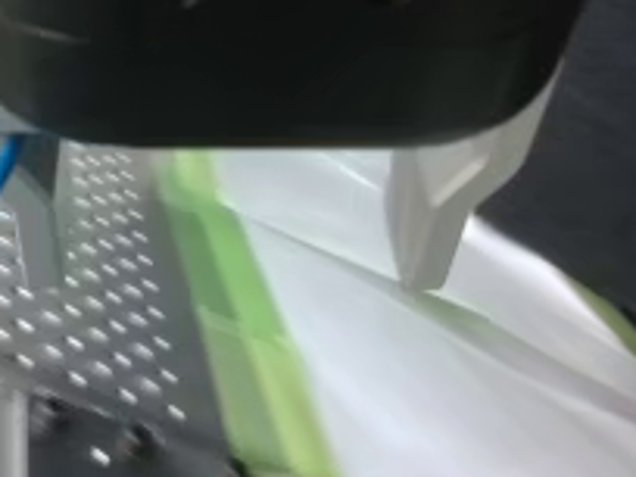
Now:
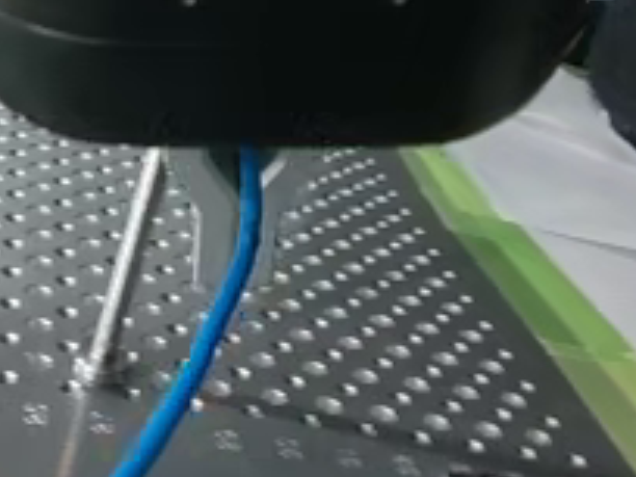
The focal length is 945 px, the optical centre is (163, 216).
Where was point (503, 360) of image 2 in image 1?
[150, 316]
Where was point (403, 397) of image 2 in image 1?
[25, 325]
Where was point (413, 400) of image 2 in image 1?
[34, 329]
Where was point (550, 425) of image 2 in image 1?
[166, 379]
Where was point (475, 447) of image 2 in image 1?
[77, 381]
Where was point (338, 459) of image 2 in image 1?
out of view
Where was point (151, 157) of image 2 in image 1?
out of view
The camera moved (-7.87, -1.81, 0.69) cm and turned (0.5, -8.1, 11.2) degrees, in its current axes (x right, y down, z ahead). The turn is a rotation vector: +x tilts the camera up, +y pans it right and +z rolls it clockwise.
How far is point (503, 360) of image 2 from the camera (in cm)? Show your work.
Same point in image 1: (150, 316)
Lens distortion: small
Without the rotation = (150, 316) rotated by (-0.5, 8.1, -11.2) degrees = (304, 313)
Disparity in x = 304 - 503 = -199 px
Pixels from centre = 304 - 163 = 141 px
Depth = (focal length × move right - pixels from centre × move ahead) / disparity = (945 × (-7.87) - 141 × 0.69) / (-199) = (-7437.15 - 97.29) / (-199) = -7534.44 / (-199) = 37.9 cm
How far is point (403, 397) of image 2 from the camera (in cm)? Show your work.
Same point in image 1: (25, 325)
Lens distortion: small
Without the rotation = (25, 325) rotated by (-0.5, 8.1, -11.2) degrees = (183, 344)
Disparity in x = 183 - 403 = -220 px
Pixels from centre = 183 - 163 = 20 px
Depth = (focal length × move right - pixels from centre × move ahead) / disparity = (945 × (-7.87) - 20 × 0.69) / (-220) = (-7437.15 - 13.8) / (-220) = -7450.95 / (-220) = 33.9 cm
